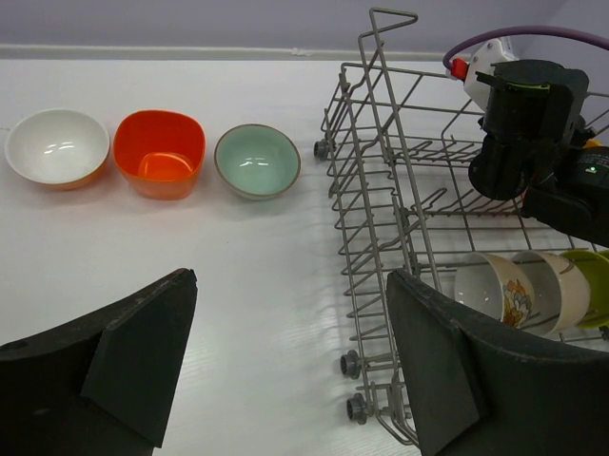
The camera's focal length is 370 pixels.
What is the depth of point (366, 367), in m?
0.47
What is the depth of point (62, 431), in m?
0.07
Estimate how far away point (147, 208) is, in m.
0.51
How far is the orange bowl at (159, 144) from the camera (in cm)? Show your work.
Physical size ~ 11.8 cm
Opposite edges: (151, 197), (164, 111)
Apparent size = sqrt((164 - 151)**2 + (197 - 111)**2) = 87 px
Depth = focal length * physical size / apparent size = 370 * 11.8 / 87 = 50.2 cm
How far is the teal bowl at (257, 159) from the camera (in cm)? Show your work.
Physical size ~ 11.8 cm
Opposite edges: (228, 131), (286, 189)
Apparent size = sqrt((286 - 228)**2 + (189 - 131)**2) = 82 px
Depth = focal length * physical size / apparent size = 370 * 11.8 / 82 = 53.2 cm
